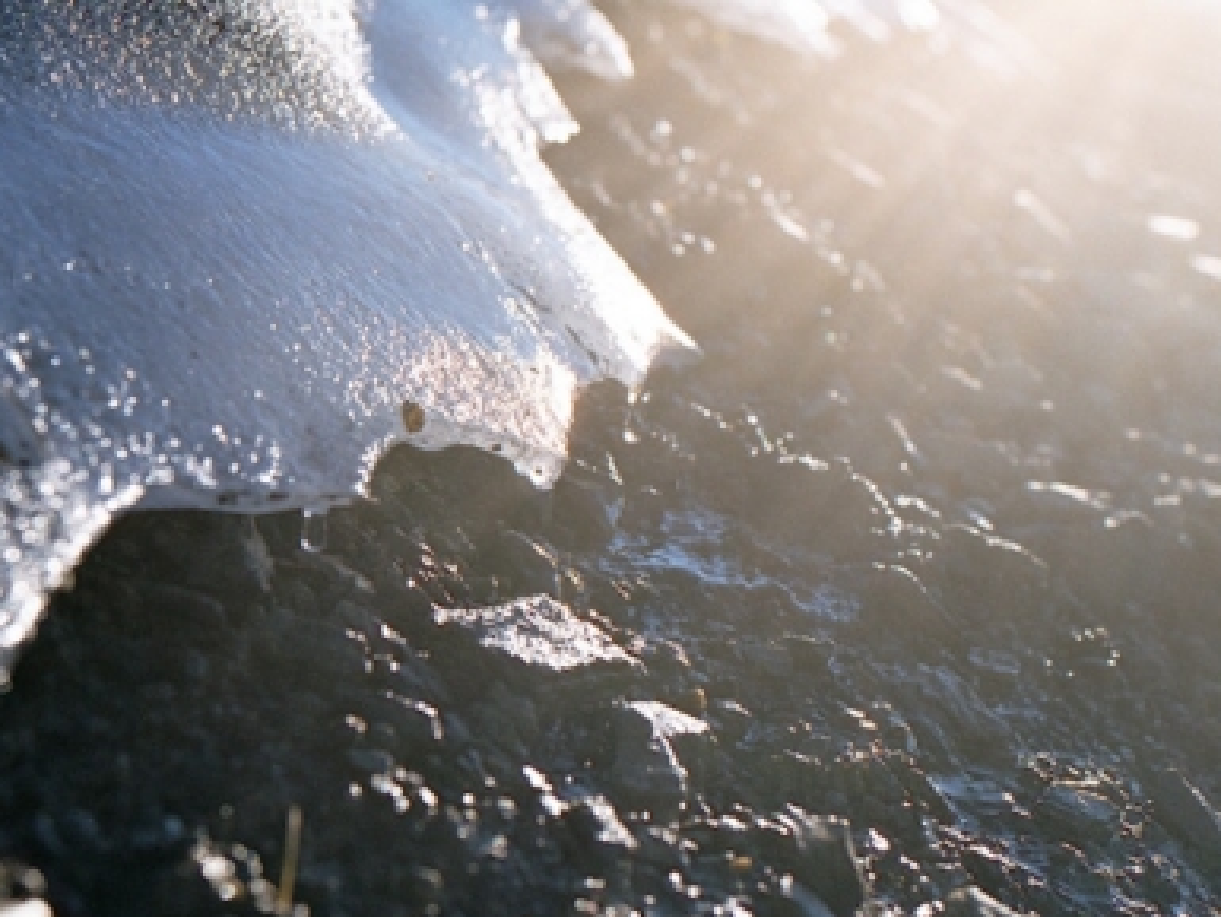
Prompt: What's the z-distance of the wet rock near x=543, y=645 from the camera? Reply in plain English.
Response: The camera is separated from the wet rock near x=543, y=645 by 0.534 m.

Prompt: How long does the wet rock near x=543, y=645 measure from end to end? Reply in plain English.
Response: Along its longest axis, the wet rock near x=543, y=645 measures 0.054 m.

